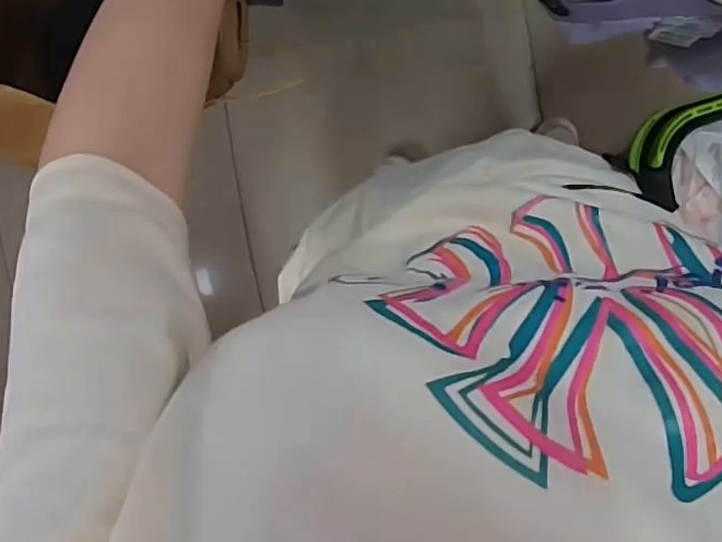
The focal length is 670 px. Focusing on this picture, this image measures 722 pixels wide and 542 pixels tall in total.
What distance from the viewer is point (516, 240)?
0.30 meters

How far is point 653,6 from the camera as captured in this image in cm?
45.8

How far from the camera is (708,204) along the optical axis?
0.87 metres

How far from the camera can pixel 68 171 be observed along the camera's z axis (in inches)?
9.86

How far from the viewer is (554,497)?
0.17 metres

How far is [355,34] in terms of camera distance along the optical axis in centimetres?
119.3
